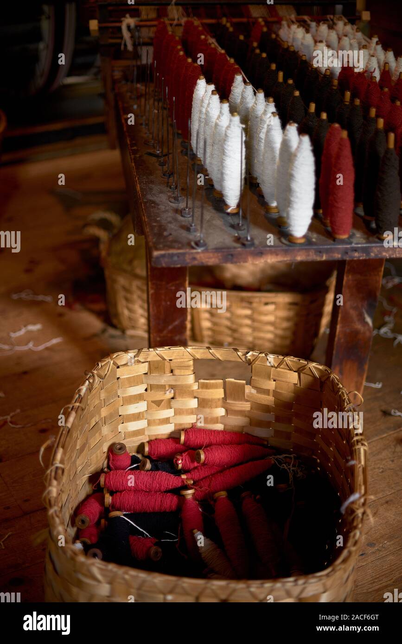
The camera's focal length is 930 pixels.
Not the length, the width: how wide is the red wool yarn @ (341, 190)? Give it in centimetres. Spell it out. Four centimetres
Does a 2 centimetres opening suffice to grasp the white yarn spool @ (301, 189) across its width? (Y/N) N
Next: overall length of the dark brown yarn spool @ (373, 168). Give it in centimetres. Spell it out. Seventeen centimetres
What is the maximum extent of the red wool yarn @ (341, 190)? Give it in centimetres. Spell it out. Seventeen centimetres
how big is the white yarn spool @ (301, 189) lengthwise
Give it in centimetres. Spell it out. Seventeen centimetres
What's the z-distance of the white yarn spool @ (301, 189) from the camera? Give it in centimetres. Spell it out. One hundred forty-five centimetres
